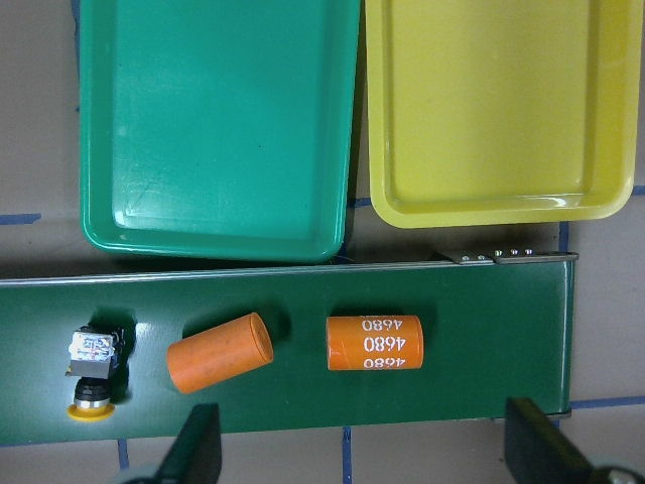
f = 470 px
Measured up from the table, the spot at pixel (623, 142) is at 3.2 centimetres.
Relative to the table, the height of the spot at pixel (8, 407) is 6.7 centimetres.
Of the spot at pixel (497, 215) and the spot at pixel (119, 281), the spot at pixel (119, 281) is higher.
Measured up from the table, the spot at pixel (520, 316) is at 7.2 centimetres.
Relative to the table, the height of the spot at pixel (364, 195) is 0.0 centimetres.
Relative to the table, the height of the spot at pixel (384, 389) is 6.9 centimetres.
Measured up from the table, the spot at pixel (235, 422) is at 6.7 centimetres.
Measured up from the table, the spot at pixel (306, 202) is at 0.0 centimetres.
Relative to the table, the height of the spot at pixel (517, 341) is 7.2 centimetres.
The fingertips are 32.8 centimetres off the table.
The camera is 47.7 centimetres above the table.
